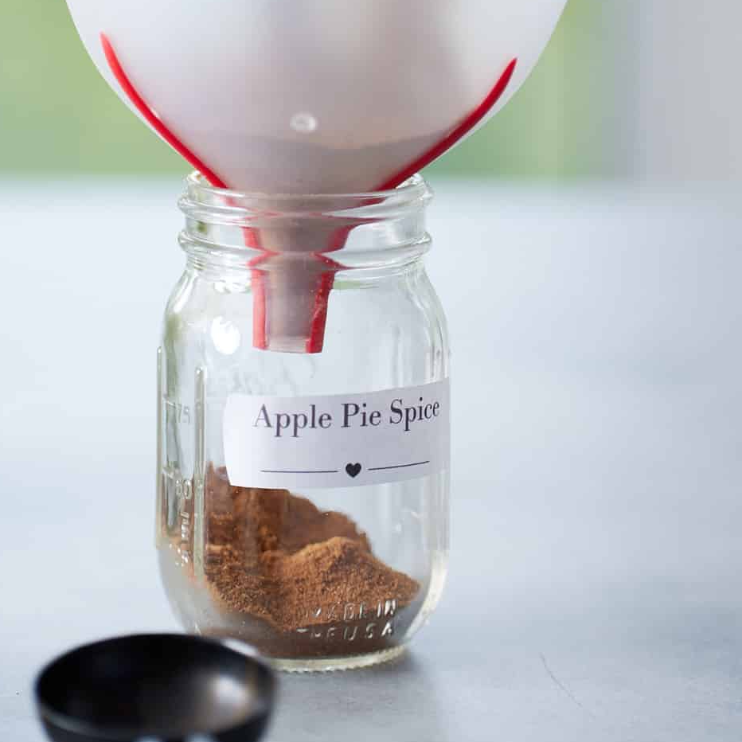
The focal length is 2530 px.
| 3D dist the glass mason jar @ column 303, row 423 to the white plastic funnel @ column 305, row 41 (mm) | 96 |
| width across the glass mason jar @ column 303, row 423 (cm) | 7.1 |
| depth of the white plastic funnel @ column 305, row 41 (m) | 0.584 |
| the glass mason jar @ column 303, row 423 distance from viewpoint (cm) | 61.3 |
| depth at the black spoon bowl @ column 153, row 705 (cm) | 56.1 |
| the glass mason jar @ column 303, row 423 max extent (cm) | 11.8 |
